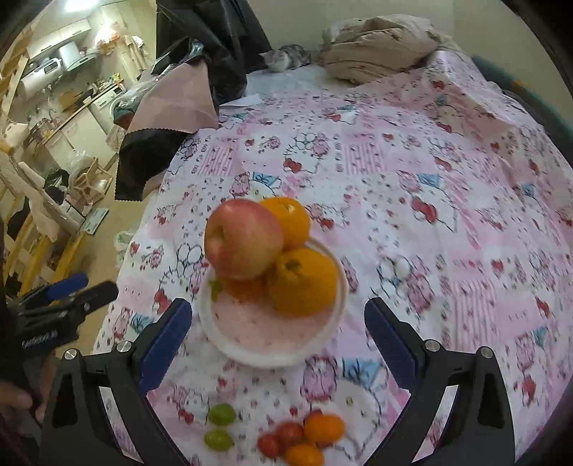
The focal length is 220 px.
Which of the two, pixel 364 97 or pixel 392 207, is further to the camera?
pixel 364 97

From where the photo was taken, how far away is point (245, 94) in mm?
752

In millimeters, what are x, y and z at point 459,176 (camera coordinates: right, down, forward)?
(371, -125, 324)

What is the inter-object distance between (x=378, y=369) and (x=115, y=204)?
1.917 metres

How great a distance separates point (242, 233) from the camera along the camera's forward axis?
0.631ft

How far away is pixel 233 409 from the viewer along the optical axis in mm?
207

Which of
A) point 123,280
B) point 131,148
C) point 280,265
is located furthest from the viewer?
point 131,148

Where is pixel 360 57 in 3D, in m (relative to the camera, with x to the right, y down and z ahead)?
(0.299, -0.651, 0.551)

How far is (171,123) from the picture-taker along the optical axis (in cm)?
44.9

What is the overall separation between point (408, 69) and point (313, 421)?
36.59 inches

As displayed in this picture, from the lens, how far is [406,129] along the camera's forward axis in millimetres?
434

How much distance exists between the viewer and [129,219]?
48.52 inches

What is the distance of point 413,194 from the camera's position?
0.326m

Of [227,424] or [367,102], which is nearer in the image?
[227,424]

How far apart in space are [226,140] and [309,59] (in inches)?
38.59

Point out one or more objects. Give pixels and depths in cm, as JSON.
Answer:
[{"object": "oranges", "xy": [303, 281], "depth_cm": 21.7}, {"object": "plate", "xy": [265, 333], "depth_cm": 27.1}, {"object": "apple", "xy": [243, 239], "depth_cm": 19.2}]

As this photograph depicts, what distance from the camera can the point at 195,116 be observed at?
514 millimetres

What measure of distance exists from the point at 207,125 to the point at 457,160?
66.5cm
